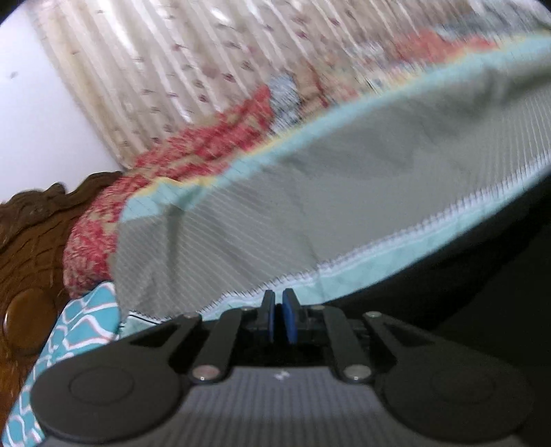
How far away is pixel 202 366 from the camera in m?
0.061

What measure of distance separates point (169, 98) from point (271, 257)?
1078mm

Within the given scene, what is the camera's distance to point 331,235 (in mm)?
320

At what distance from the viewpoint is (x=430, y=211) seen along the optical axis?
24.9cm

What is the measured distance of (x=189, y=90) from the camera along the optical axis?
0.991 metres

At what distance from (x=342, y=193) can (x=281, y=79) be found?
2.151 ft

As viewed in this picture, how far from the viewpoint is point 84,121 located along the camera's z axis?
91.3cm

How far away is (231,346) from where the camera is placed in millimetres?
73

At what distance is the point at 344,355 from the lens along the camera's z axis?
0.066m

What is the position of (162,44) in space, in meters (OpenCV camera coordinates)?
(-0.543, -0.862, 0.819)

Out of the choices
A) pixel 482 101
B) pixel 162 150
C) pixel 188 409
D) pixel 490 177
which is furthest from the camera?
pixel 162 150

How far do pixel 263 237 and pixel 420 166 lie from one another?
25.5 cm

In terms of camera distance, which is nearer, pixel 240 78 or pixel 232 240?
pixel 232 240

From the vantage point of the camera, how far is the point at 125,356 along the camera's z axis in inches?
2.32

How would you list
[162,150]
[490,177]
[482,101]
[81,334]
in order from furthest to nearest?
[162,150]
[81,334]
[482,101]
[490,177]

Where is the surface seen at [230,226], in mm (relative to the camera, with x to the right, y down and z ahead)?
(-91, -15, 442)

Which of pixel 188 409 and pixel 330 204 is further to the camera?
pixel 330 204

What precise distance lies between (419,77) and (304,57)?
0.754 m

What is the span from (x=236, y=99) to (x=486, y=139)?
102.8cm

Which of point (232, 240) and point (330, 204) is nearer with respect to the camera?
point (330, 204)

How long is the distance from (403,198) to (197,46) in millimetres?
1099

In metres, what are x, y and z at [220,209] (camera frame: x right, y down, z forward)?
(-0.118, -0.049, 0.478)

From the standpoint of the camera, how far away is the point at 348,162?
390mm
